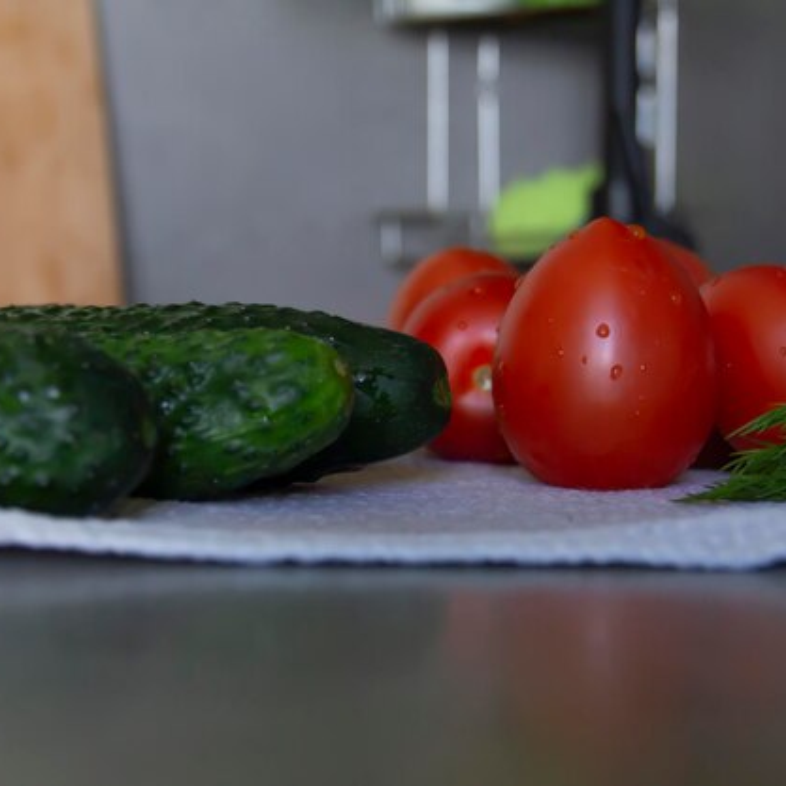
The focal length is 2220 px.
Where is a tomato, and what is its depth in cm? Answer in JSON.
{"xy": [605, 364], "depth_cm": 52.5}
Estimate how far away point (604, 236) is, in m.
0.54
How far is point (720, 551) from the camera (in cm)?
42.6
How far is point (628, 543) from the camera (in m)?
0.43
